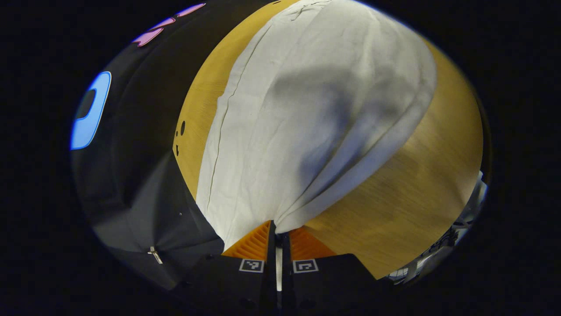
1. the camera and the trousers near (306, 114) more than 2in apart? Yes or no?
Yes.
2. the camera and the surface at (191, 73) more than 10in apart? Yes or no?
Yes.
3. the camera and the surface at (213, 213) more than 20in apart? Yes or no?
No.
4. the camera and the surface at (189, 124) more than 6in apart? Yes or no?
Yes.
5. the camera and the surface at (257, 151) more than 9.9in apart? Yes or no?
No.
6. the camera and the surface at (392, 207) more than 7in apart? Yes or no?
No.
